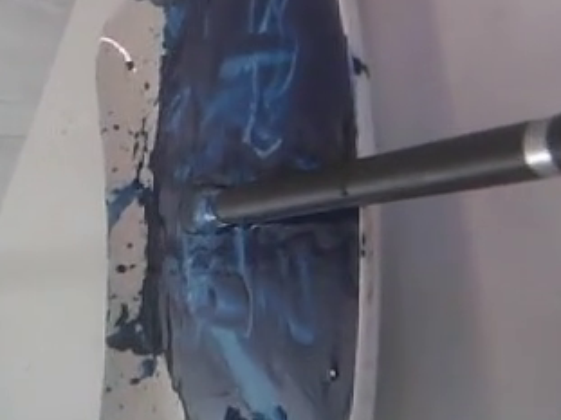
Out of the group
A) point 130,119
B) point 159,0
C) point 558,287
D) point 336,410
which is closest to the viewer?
point 558,287

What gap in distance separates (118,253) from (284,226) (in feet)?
0.538

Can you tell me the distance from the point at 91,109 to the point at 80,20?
0.287 feet

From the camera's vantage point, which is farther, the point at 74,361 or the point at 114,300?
the point at 74,361

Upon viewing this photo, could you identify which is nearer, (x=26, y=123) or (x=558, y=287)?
(x=558, y=287)

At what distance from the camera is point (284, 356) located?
292 mm

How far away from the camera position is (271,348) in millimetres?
300

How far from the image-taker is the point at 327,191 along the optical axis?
21.6 cm

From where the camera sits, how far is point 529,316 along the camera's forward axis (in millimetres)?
199

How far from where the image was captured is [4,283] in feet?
2.784

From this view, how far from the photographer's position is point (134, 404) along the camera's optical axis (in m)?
0.410

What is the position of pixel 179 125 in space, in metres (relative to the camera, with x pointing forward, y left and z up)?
(0.397, 0.046, 0.038)

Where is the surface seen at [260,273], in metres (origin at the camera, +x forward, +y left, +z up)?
(0.311, 0.007, -0.022)

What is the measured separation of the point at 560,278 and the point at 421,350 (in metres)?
0.055

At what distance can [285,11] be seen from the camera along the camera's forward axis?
30.2 centimetres

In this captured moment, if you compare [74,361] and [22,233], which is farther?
[22,233]

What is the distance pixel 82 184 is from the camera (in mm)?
582

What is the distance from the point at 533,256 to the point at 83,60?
460 millimetres

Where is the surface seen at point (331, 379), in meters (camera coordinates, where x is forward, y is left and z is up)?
(0.263, -0.014, -0.048)

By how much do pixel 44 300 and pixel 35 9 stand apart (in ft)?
0.983

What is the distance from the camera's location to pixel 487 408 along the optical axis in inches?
8.34

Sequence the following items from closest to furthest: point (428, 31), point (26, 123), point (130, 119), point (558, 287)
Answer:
point (558, 287) → point (428, 31) → point (130, 119) → point (26, 123)

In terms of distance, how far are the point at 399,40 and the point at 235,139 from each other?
10.6 cm
